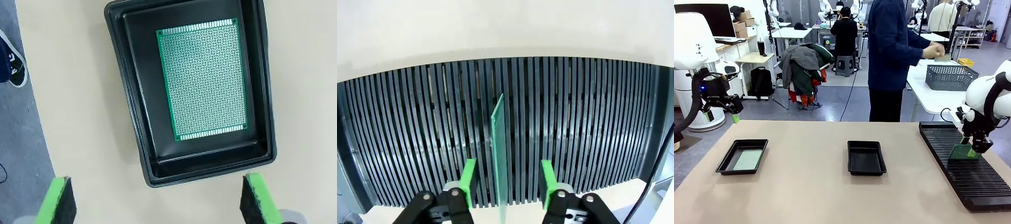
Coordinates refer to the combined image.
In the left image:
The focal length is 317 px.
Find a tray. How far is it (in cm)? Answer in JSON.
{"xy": [124, 58], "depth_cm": 27.7}
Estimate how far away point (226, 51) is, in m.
0.303
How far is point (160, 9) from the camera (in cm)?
28.8
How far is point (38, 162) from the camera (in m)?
1.308
